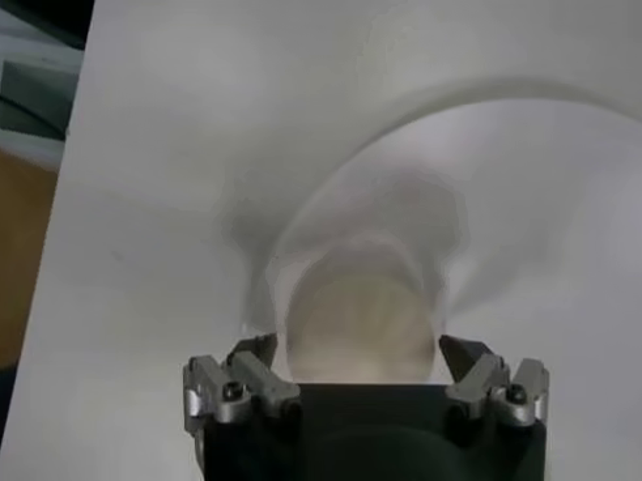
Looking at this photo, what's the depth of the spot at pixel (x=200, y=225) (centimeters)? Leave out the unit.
26.3
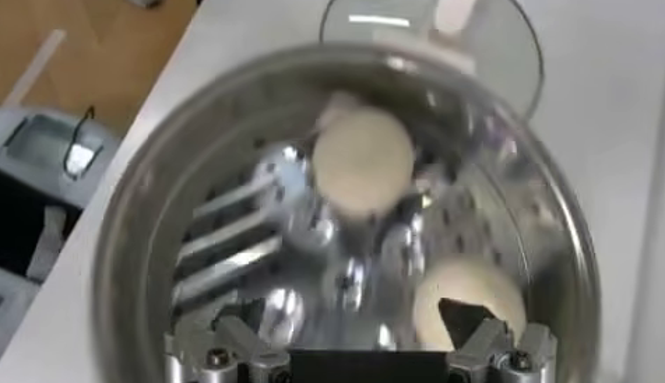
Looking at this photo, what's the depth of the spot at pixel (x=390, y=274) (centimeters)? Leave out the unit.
34.0
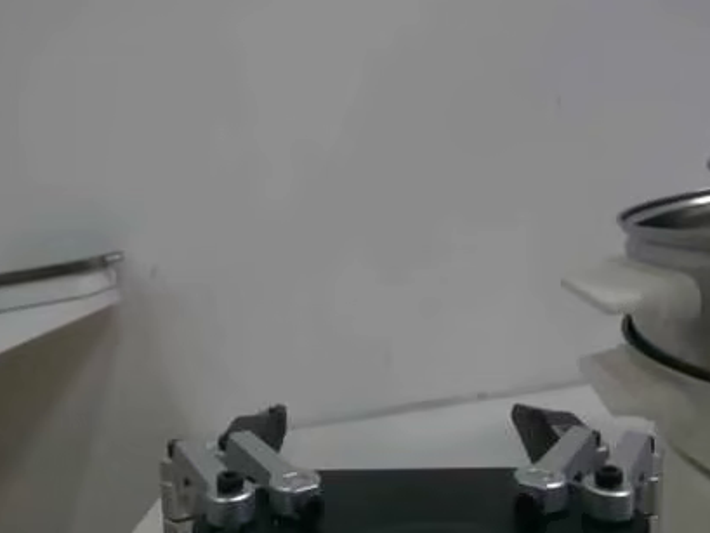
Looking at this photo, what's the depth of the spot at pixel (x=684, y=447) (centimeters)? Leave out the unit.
29.9
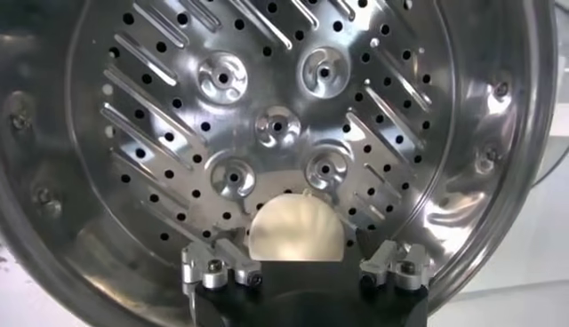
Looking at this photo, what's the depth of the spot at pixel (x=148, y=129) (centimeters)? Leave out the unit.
20.9
